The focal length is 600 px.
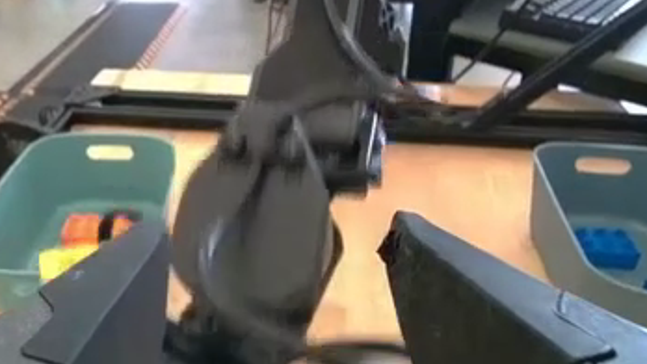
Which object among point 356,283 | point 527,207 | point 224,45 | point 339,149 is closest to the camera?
point 339,149

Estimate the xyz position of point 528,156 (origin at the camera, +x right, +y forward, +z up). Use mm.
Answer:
(232, 742, 31)

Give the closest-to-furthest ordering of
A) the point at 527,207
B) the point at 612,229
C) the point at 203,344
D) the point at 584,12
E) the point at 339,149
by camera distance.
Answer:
the point at 203,344
the point at 339,149
the point at 612,229
the point at 527,207
the point at 584,12

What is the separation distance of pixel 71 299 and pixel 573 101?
2.917ft

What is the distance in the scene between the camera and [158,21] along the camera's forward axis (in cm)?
369.4

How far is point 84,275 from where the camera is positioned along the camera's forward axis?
0.075 m

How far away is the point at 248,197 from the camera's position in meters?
0.235

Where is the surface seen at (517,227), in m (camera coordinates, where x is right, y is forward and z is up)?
(0.184, 0.625, -0.043)

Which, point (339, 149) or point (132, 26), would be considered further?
point (132, 26)

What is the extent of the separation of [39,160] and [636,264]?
1.791 ft

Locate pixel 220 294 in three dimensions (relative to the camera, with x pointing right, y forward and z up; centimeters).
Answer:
(-4.0, 23.1, -4.3)

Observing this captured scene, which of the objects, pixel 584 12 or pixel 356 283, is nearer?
pixel 356 283

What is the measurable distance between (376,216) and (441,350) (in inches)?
21.13

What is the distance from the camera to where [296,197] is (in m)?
0.236

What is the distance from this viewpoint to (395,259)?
0.341 feet

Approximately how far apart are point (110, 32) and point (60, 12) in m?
0.590

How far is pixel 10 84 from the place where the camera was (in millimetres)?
2820

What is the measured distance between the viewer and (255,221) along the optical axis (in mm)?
236

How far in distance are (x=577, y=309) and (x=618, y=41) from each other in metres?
0.702

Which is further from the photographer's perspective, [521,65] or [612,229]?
[521,65]

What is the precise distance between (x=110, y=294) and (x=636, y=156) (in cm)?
62.3

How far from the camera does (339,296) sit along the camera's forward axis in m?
0.525

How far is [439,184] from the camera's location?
680 mm
